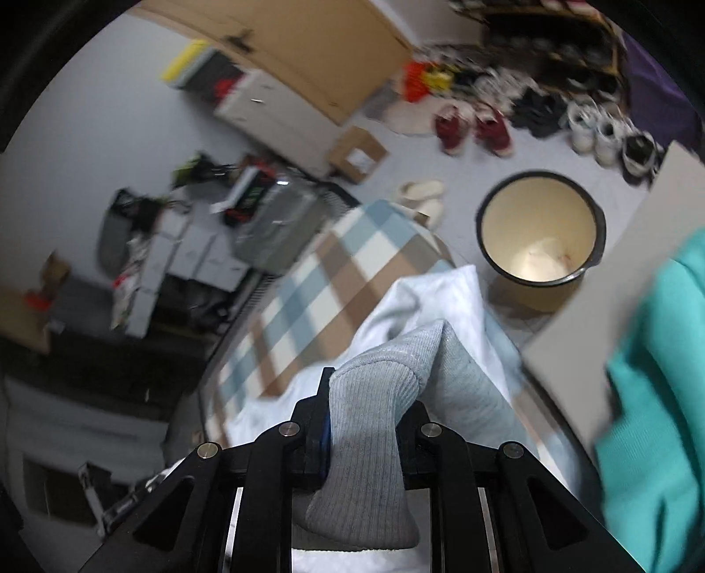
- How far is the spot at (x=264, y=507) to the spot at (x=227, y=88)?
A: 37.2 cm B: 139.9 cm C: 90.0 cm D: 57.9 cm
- B: 139.9 cm
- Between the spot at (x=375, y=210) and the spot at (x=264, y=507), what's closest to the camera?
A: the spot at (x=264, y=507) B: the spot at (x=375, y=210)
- A: the spot at (x=264, y=507)
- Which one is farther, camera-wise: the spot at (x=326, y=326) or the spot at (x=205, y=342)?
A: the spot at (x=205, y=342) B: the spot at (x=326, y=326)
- A: the spot at (x=205, y=342)
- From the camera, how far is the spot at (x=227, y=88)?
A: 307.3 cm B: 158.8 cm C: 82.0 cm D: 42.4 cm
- C: 82.0 cm
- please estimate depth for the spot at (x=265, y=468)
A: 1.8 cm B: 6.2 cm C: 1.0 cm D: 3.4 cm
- B: 6.2 cm
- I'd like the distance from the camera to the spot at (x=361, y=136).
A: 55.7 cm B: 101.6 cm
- B: 101.6 cm
